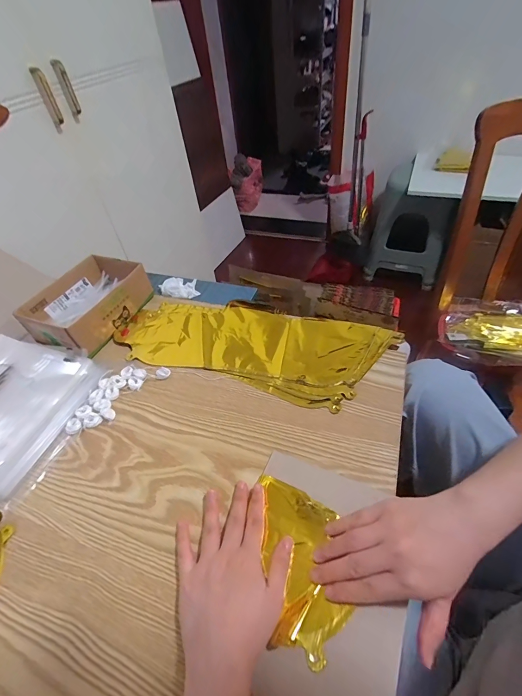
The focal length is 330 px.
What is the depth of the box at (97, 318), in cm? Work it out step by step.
Opposite edges: (41, 344), (139, 263)
Actual span ~ 22.1 cm
Span in pixels = sqrt((139 - 41)**2 + (344 - 263)**2) = 127 px
Distance from the camera = focal length * actual span / span in pixels = 330 * 22.1 / 127 = 57.4 cm
